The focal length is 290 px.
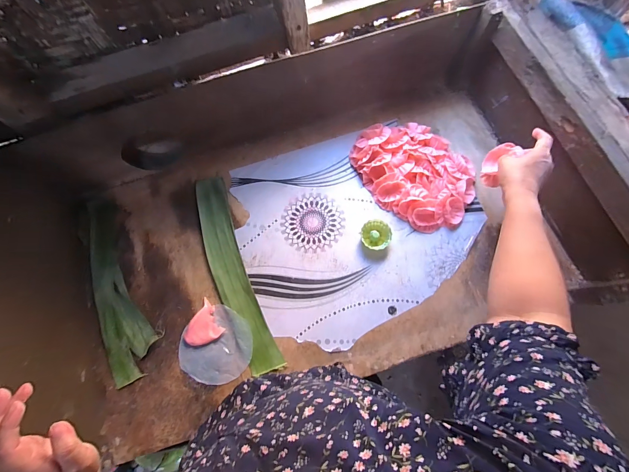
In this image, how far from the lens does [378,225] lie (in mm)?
582

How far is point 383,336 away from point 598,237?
41.0cm

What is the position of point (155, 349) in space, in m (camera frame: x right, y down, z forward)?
(-0.305, 0.217, 0.550)

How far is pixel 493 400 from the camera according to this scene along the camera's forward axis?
231 mm

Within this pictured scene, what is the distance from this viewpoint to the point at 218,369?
53.8 cm

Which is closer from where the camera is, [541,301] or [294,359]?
[541,301]

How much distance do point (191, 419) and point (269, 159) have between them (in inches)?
21.29

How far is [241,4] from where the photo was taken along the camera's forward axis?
56.5 centimetres

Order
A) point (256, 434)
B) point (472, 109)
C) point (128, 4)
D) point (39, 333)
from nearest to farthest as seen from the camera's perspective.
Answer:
point (256, 434), point (39, 333), point (128, 4), point (472, 109)

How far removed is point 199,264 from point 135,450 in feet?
1.120

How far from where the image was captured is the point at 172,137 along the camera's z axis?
2.019ft

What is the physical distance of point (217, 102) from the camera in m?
0.582

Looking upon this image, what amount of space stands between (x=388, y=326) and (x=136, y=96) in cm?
65.5

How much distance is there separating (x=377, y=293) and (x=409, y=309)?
0.215 feet

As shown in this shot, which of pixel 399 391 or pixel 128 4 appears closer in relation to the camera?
pixel 128 4

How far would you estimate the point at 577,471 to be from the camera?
0.162 metres

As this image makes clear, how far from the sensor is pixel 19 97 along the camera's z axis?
0.482 metres

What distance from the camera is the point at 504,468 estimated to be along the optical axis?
0.565 feet

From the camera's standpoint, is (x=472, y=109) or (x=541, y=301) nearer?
(x=541, y=301)

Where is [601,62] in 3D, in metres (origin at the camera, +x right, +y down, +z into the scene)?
(0.556, -0.336, 0.554)

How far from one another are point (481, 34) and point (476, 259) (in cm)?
43.1

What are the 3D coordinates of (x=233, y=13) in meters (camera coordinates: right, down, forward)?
(-0.162, -0.448, 0.576)

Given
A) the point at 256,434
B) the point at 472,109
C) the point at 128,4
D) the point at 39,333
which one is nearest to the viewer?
the point at 256,434
